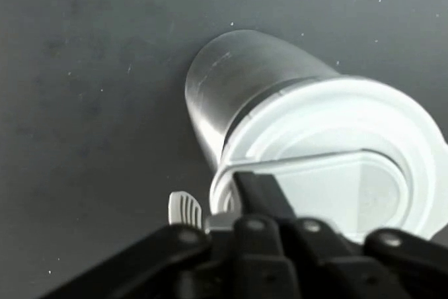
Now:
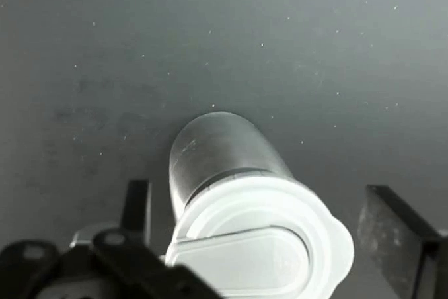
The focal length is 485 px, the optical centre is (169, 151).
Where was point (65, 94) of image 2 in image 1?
[55, 20]
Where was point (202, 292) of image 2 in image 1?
on the gripper
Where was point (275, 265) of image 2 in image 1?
[360, 202]
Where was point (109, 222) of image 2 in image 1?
[117, 169]
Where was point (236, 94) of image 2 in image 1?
[259, 9]
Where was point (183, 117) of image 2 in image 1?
[197, 40]
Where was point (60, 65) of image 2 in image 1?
out of view
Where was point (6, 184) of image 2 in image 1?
out of view
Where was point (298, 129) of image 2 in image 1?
[333, 48]
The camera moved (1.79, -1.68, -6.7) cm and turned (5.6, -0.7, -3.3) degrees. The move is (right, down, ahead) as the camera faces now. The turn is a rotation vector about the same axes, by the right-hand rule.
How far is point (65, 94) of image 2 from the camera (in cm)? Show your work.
Same point in image 1: (55, 20)
Lens distortion: small
Without the rotation = (55, 20) rotated by (-5.6, 0.7, 3.3) degrees = (70, 64)
Shift in y = 64 − 94 = -30 px
Pixels from centre = 64 − 151 = -87 px
Depth = (focal length × move down − pixels from centre × move ahead) / shift = (485 × (-1.68) − (-87) × (-6.7)) / (-30) = (-814.8 − 582.9) / (-30) = -1397.7 / (-30) = 46.6 cm
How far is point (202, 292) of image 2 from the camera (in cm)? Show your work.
Same point in image 1: it moves with the camera, so can't triangulate
Depth by eye ≈ 9.3 cm
